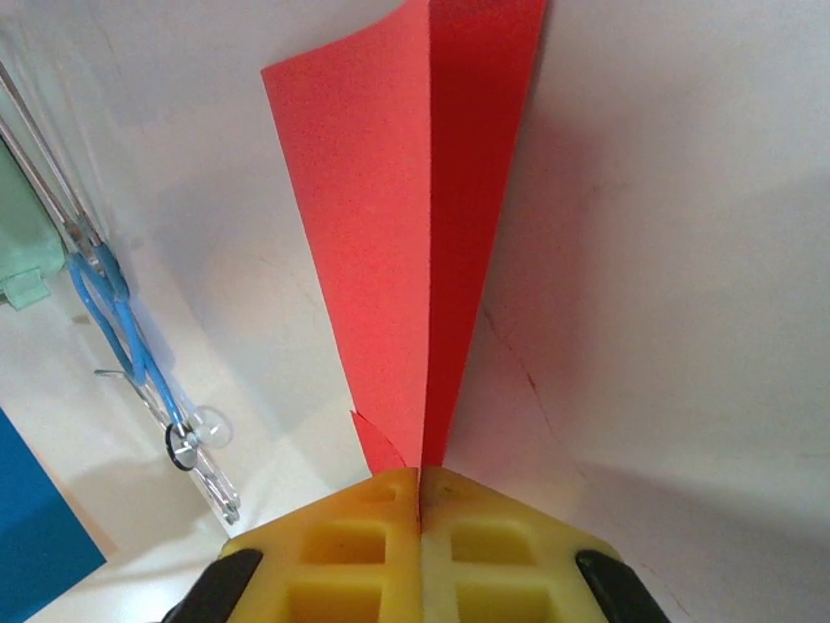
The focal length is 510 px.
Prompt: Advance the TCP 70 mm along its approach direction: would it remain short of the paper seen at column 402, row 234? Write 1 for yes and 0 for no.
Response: 0

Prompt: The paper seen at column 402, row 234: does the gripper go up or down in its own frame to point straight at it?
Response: up

